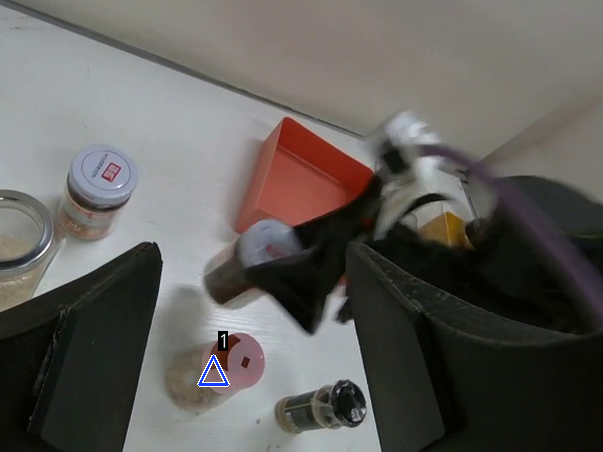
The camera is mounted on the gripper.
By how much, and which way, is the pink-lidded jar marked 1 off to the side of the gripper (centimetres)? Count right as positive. -4.0
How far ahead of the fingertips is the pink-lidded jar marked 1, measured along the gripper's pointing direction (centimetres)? 2.8
